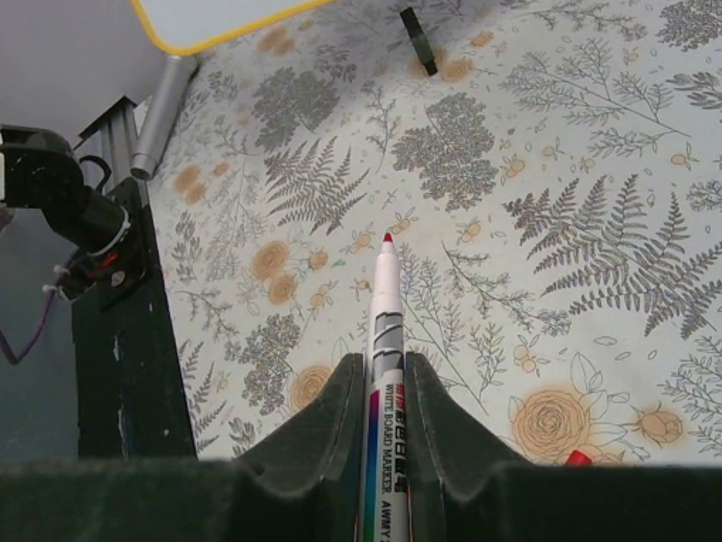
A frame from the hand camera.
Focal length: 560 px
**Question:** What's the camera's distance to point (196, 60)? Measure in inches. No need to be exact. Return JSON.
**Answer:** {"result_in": 31}

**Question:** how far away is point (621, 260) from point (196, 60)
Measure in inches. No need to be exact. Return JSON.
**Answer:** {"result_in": 26}

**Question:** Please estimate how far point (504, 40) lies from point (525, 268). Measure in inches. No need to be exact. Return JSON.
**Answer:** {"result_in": 9}

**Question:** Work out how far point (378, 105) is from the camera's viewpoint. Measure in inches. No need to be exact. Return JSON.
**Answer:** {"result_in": 21}

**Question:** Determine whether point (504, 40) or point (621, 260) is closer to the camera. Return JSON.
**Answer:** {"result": "point (621, 260)"}

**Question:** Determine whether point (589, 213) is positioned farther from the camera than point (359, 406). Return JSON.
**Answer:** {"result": true}

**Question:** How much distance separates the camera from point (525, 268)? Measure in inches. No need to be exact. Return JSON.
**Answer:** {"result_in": 14}

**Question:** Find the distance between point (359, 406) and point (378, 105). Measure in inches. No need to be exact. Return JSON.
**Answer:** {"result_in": 18}

